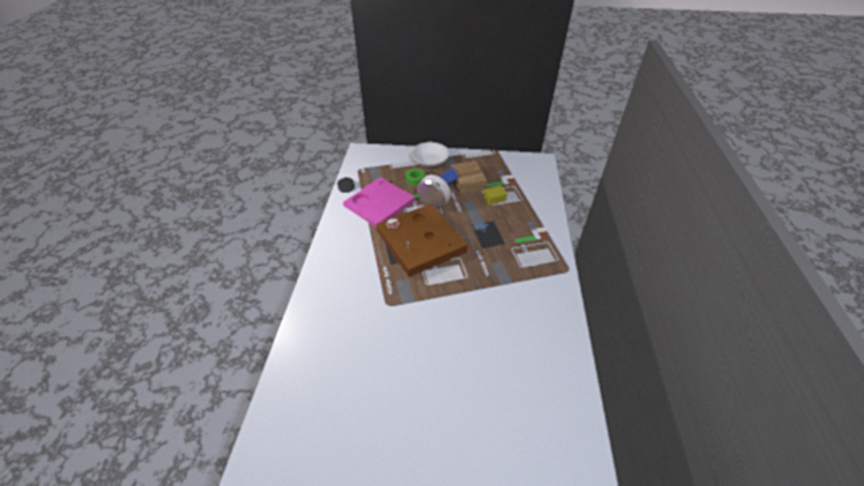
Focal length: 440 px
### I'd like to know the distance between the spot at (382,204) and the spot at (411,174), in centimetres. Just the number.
15.3

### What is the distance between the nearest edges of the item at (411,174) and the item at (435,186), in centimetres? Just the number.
5.1

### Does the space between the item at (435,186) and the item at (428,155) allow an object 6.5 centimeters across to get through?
Yes.

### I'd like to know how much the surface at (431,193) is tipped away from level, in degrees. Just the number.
89

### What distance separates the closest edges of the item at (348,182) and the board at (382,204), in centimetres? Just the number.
2.9

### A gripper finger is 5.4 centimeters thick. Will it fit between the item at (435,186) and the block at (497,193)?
Yes.

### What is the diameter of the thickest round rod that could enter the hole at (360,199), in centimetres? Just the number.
4.5

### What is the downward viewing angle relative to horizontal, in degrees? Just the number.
46

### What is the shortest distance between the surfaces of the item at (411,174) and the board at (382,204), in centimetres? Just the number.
4.3

